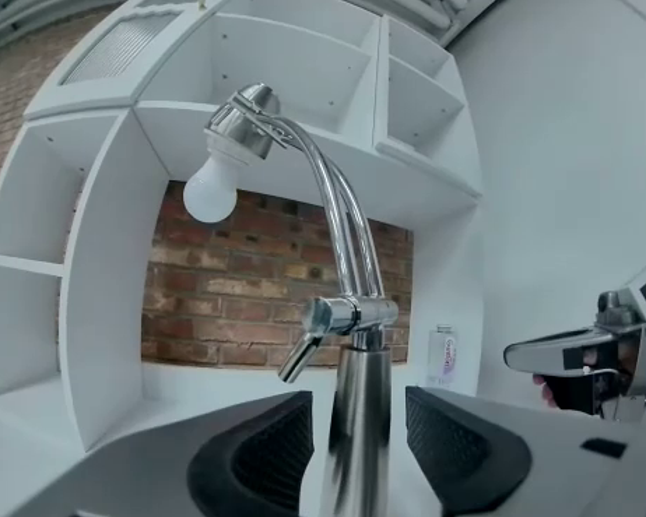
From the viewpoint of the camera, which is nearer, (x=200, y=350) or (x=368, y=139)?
(x=368, y=139)

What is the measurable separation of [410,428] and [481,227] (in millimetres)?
469

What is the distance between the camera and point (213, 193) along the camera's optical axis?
0.17 meters

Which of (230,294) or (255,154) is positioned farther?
(230,294)

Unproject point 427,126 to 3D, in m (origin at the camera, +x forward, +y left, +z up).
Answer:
(0.565, -0.310, 0.426)

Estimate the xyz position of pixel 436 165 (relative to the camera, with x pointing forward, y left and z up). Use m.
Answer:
(0.352, -0.210, 0.183)

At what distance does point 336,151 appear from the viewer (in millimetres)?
344

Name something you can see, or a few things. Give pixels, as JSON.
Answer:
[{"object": "upright stem", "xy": [357, 438]}]

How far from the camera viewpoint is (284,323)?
53.8cm

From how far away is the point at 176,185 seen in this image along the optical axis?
523 mm

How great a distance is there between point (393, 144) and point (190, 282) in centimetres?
53.8

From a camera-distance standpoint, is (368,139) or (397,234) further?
(397,234)

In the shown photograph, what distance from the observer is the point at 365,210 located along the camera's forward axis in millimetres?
546

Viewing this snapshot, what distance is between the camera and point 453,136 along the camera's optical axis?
0.49m

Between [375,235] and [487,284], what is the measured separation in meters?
0.47

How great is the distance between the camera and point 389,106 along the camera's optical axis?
0.53 metres

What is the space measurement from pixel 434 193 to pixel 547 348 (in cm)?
37.9

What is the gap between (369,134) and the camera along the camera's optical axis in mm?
346
